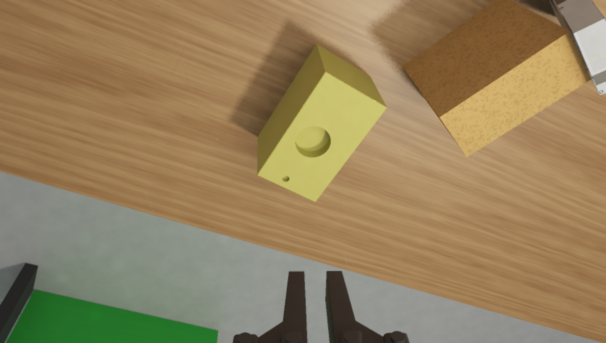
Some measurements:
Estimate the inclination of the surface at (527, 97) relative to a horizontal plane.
0 deg
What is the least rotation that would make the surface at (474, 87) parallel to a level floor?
90 deg
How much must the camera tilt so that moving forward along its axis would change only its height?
33 deg
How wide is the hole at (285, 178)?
6mm
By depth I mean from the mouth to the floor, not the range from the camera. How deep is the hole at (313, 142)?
11mm
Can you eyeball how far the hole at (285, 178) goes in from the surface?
4mm
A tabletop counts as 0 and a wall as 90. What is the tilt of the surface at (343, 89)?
0 deg
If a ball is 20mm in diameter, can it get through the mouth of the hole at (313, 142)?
Yes
